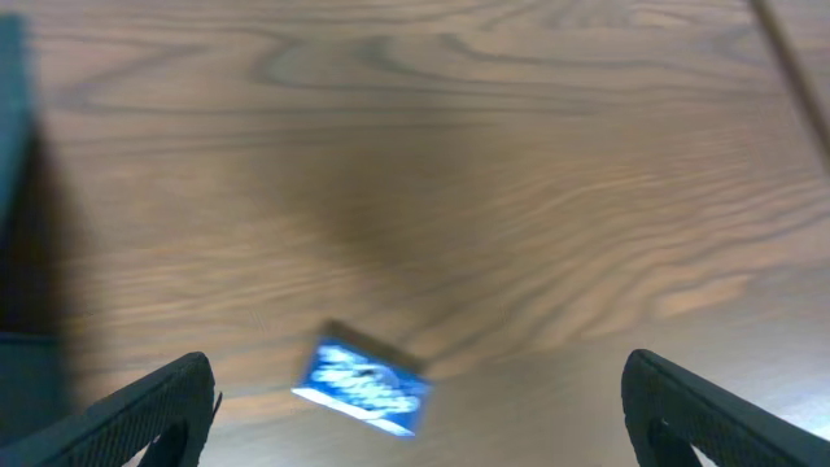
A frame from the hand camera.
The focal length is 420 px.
the depth at the blue pack, in mm? Answer: About 265mm from the camera.
Judging by the image, how wide do you think the blue pack is, in mm? Answer: The blue pack: about 37mm.
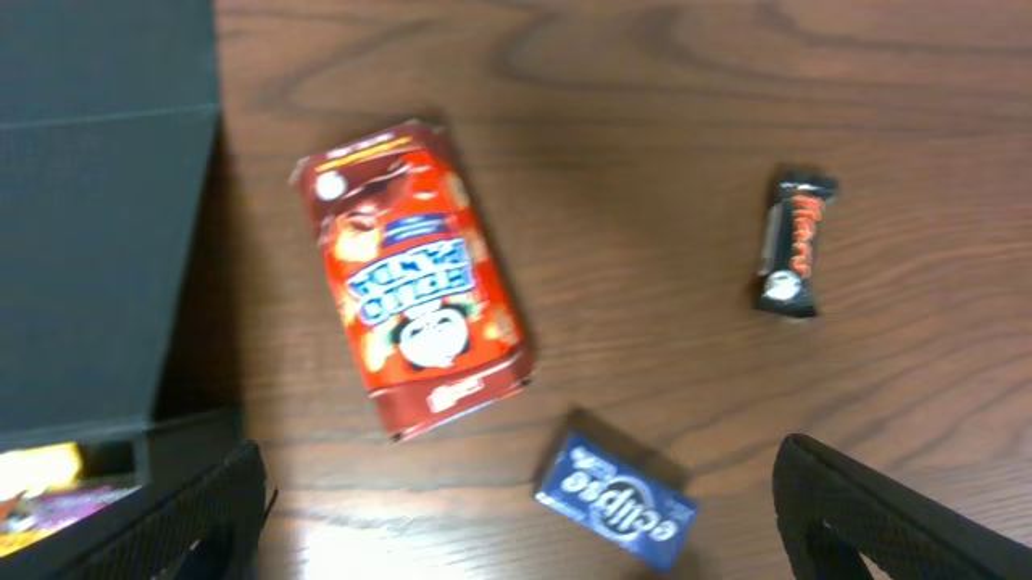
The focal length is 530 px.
the depth at the blue pack, in mm? Answer: About 263mm from the camera.
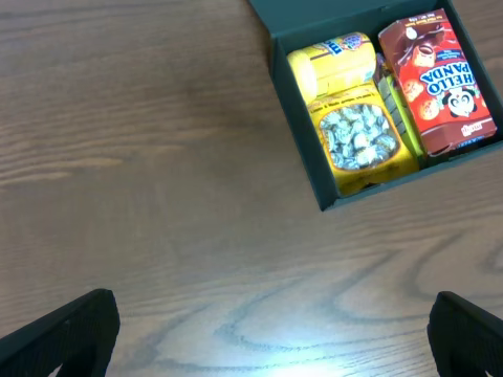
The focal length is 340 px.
the depth at the yellow mint bottle, in mm? Answer: About 353mm from the camera.
